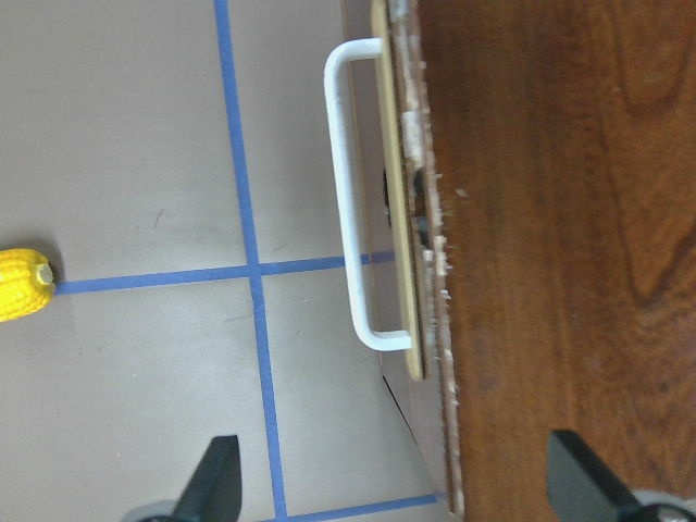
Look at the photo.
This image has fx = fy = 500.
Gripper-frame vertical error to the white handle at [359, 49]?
The gripper should go 15.4 cm up.
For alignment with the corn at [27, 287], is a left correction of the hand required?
yes
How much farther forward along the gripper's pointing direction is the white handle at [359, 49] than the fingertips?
The white handle at [359, 49] is 10.7 cm ahead.
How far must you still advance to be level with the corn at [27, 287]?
Roughly 19.8 cm.
